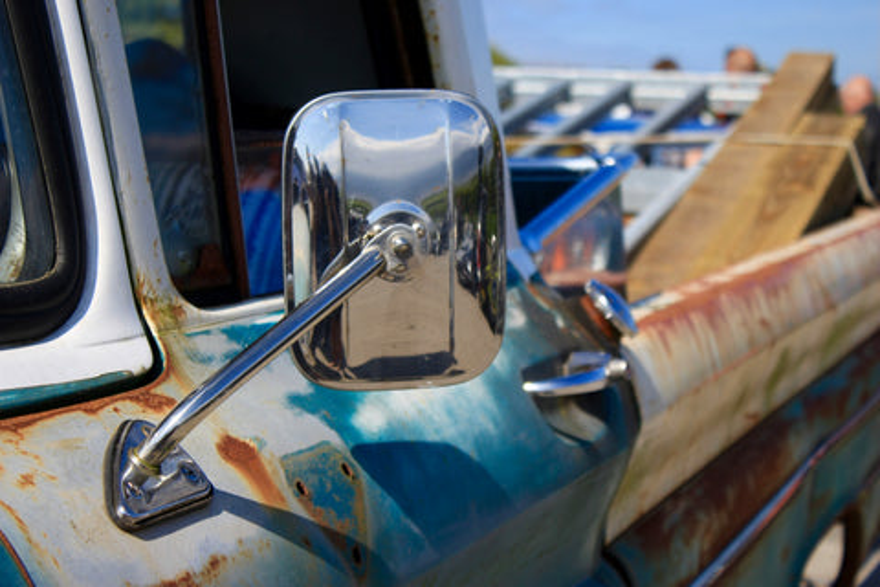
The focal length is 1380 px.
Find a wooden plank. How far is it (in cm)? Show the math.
Position in the image: (754, 182)
Edge pixels: (638, 298), (833, 87)
Apparent span = √((833 - 638)² + (298 - 87)²) = 287 px
True span ≈ 56.4 cm
Depth = focal length × true span / apparent span = 1380 × 56.4 / 287 = 271.2 cm
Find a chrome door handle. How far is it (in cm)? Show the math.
Position in the image: (582, 378)
Edge pixels: (528, 393), (626, 362)
Apparent span = √((626 - 528)² + (393 - 362)²) = 103 px
True span ≈ 9.3 cm
Depth = focal length × true span / apparent span = 1380 × 9.3 / 103 = 124.6 cm
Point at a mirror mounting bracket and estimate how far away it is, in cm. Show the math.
Position in the image: (160, 452)
Edge pixels: (109, 510), (406, 224)
Apparent span = √((406 - 109)² + (510 - 224)²) = 412 px
True span ≈ 27.5 cm
Depth = focal length × true span / apparent span = 1380 × 27.5 / 412 = 92.1 cm
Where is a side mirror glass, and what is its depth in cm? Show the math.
Position in the image: (431, 222)
Edge pixels: (387, 94), (406, 384)
Apparent span = √((406 - 387)² + (384 - 94)²) = 291 px
True span ≈ 19.7 cm
Depth = focal length × true span / apparent span = 1380 × 19.7 / 291 = 93.4 cm
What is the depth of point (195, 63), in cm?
109.9
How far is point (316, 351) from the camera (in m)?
0.943
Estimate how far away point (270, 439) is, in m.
1.017
